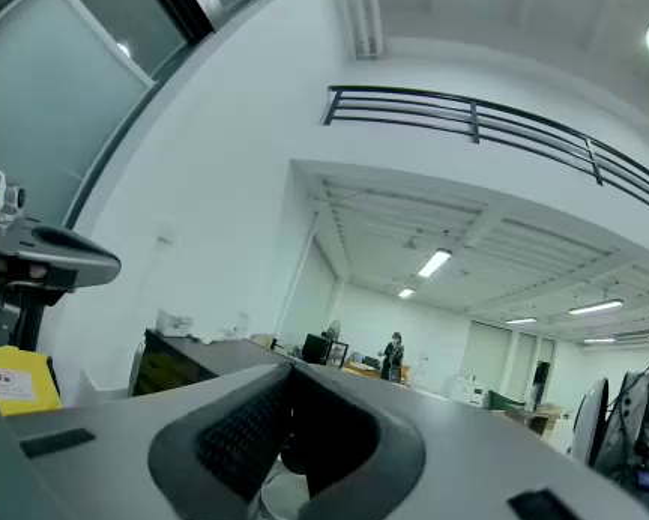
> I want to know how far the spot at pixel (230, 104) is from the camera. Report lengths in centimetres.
Its depth is about 113.5cm.
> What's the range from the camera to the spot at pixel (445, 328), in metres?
I'd estimate 5.899m.
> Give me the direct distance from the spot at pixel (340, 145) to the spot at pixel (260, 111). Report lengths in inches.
I'd say 31.4in.
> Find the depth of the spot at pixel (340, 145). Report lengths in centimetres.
194.3cm.
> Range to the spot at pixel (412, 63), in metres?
It's about 2.583m away.
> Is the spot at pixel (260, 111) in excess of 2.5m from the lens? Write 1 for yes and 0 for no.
0
